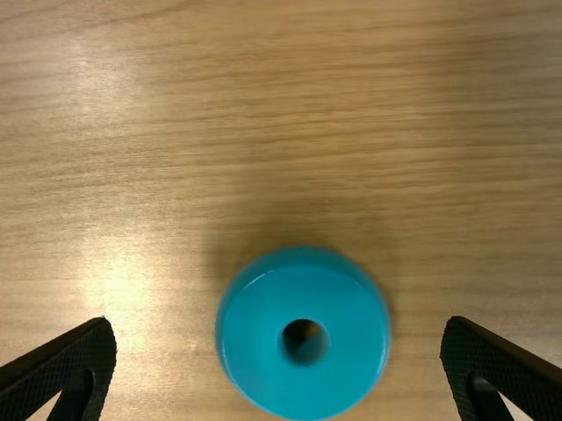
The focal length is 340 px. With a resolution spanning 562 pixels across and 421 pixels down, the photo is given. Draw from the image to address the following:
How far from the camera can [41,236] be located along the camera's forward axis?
136mm

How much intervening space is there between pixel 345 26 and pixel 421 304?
0.112m

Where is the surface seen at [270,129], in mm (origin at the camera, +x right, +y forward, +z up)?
(-2, 131, 32)

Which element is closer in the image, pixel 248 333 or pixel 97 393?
pixel 97 393

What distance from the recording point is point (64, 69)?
130 mm

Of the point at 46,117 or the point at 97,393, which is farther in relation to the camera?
the point at 46,117

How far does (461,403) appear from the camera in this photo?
0.085 metres

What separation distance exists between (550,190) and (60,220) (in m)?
0.194

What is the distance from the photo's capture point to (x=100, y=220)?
135 millimetres

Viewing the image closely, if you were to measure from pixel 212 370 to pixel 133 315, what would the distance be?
0.039 meters

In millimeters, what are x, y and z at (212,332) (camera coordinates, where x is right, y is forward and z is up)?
(-25, 138, -49)

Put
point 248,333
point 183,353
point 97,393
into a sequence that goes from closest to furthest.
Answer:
point 97,393
point 248,333
point 183,353

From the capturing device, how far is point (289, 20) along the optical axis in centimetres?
12.8

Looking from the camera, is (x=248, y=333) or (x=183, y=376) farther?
(x=183, y=376)

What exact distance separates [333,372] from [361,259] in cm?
4.3

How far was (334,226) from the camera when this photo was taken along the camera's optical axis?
13.3 centimetres

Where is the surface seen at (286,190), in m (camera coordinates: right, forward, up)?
(0.004, 0.133, 0.008)

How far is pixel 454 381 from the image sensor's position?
88 millimetres

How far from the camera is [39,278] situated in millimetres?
138

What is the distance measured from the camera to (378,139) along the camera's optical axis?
5.15 inches

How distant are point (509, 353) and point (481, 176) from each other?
82 millimetres

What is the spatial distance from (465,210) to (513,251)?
0.084 ft

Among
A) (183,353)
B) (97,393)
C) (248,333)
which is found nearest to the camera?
(97,393)
